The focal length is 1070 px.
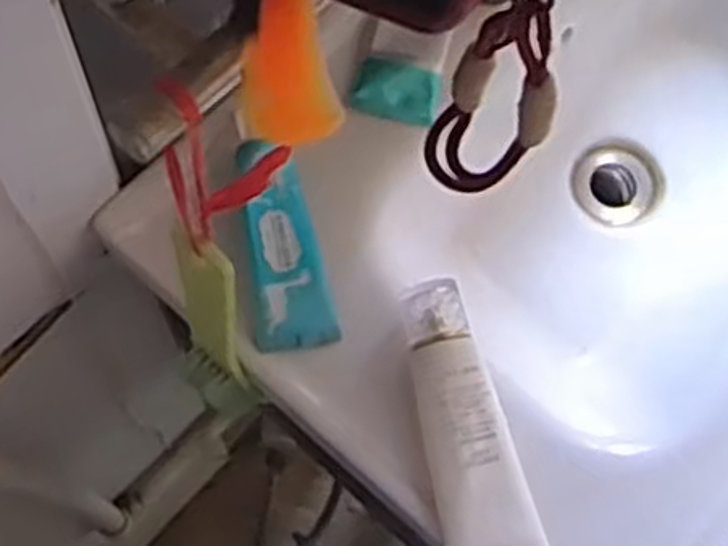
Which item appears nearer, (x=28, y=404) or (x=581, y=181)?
(x=581, y=181)

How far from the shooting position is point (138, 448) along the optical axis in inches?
43.02

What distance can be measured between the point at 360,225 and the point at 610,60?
0.893 feet

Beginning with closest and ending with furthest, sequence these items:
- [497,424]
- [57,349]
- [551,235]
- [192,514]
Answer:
[497,424], [551,235], [57,349], [192,514]

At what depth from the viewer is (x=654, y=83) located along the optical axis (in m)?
0.801

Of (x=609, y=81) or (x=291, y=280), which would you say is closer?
(x=291, y=280)

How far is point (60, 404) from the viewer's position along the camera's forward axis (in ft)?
2.957

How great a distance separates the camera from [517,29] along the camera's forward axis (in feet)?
1.256

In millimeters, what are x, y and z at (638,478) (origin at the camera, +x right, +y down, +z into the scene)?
(160, 120, 628)

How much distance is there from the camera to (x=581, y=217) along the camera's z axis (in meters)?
0.784

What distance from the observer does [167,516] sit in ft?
4.436

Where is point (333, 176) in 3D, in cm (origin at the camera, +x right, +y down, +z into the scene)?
(-1.9, -5.8, 65.1)

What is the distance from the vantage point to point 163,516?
1349 millimetres

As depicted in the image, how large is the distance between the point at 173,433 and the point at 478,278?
49.9 cm

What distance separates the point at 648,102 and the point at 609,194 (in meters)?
0.081

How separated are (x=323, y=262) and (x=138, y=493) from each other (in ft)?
1.929

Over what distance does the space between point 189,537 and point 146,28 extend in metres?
1.092

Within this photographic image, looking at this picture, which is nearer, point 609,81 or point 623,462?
point 623,462

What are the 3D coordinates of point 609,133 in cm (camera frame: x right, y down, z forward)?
(18.8, -10.7, 82.7)

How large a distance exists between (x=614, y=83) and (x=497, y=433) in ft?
1.126

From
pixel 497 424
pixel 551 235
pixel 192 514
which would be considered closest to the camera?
pixel 497 424

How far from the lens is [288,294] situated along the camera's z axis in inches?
24.26

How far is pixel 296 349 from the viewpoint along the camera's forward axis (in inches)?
24.42
